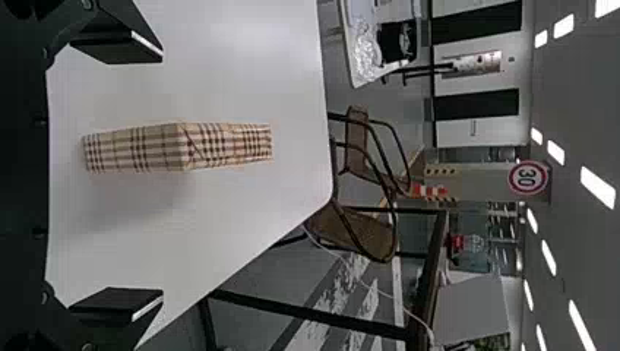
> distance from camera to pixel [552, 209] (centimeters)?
660 cm
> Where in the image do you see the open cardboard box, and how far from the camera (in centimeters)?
There isn't an open cardboard box in this view.
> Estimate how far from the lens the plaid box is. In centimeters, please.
20 cm
